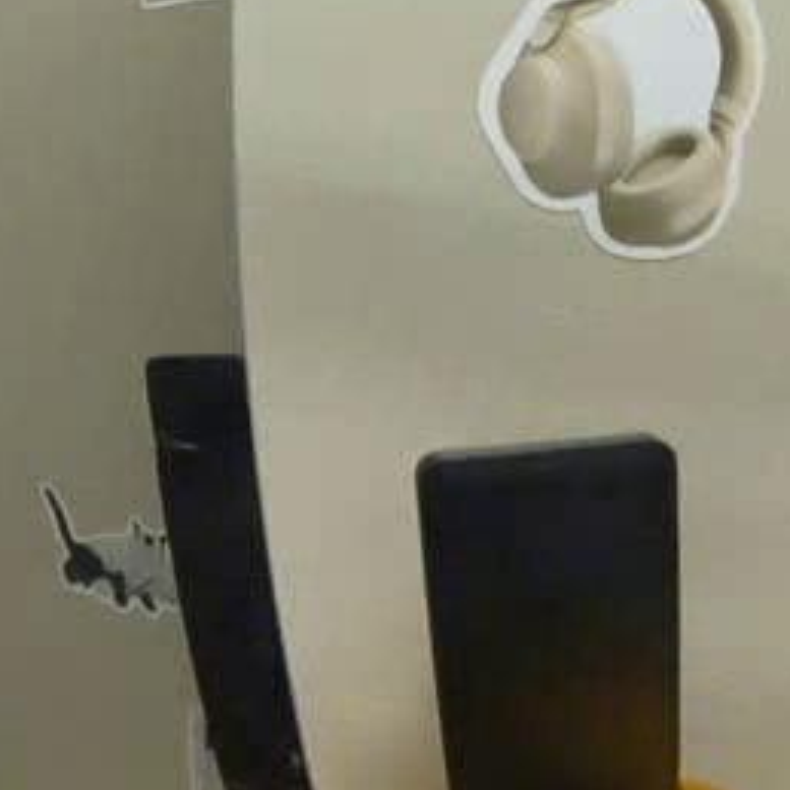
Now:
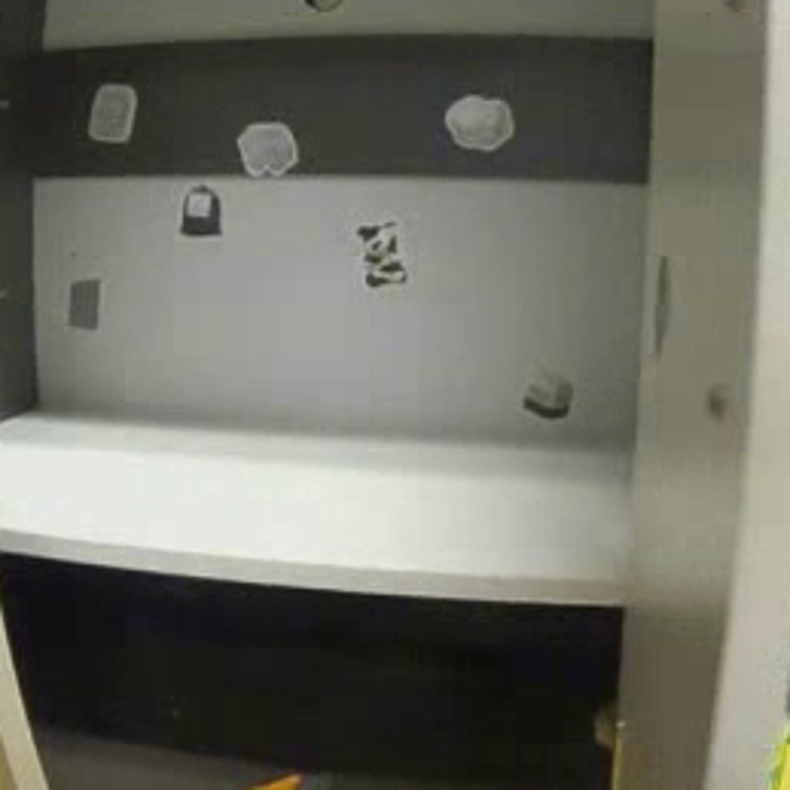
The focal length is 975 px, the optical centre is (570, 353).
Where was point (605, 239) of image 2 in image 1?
out of view
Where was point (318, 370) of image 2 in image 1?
hidden
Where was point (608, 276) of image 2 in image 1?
out of view
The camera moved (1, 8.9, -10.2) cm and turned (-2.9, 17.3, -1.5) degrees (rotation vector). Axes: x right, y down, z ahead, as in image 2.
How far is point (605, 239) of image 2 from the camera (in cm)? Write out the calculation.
Match in image 1: out of view, so can't triangulate
Depth ~ 70.3 cm
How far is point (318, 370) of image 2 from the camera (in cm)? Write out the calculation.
Match in image 1: hidden, so can't triangulate
Depth ~ 72.0 cm
